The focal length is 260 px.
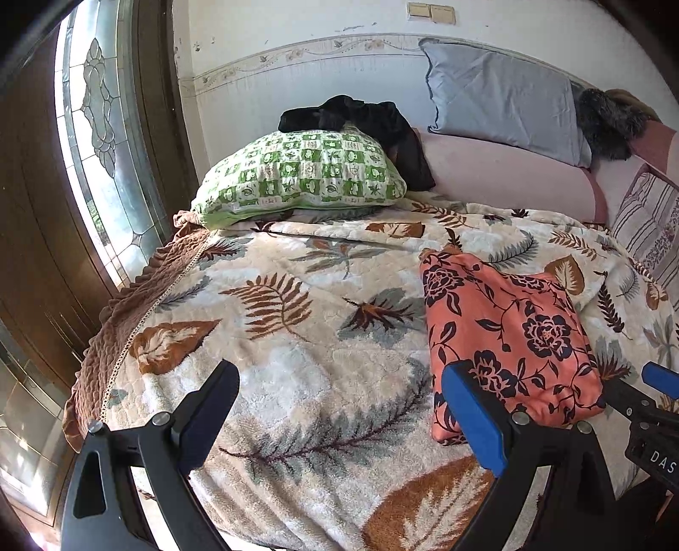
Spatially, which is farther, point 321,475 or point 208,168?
point 208,168

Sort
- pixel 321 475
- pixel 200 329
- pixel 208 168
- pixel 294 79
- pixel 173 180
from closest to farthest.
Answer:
pixel 321 475
pixel 200 329
pixel 294 79
pixel 173 180
pixel 208 168

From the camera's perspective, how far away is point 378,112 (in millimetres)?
581

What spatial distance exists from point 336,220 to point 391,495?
52.2cm

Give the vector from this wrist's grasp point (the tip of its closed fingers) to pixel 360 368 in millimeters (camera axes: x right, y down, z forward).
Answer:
(25, 52, 153)

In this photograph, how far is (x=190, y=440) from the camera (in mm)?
65

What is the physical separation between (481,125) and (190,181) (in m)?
1.15

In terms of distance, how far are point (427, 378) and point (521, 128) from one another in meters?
0.83

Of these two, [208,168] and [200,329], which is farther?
[208,168]

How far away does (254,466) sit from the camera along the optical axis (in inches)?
7.74

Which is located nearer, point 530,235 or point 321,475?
point 321,475

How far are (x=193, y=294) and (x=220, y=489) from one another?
330 mm

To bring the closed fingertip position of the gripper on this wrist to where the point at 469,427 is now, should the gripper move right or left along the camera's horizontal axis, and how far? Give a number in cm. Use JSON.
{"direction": "right", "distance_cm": 5.0}

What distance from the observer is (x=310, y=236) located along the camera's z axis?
53.4 cm

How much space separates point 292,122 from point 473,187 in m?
0.51

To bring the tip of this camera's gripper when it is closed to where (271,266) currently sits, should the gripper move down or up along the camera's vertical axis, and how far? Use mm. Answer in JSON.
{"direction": "up", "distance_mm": 79}

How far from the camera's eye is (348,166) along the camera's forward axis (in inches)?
20.60

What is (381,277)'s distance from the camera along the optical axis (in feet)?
1.37

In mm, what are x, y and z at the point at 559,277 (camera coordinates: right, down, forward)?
(455, -29, 392)

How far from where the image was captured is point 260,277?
43.5 cm

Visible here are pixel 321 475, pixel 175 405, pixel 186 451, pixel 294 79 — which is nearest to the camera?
pixel 186 451

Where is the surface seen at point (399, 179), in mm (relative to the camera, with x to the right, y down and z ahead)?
(146, -265, 566)

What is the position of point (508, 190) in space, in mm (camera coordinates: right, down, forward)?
(476, -284, 573)

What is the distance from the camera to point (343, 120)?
0.59 m

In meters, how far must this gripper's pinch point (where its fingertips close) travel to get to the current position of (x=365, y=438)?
0.14

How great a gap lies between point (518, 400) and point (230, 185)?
62.8 cm

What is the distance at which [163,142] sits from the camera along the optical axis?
73.9 cm
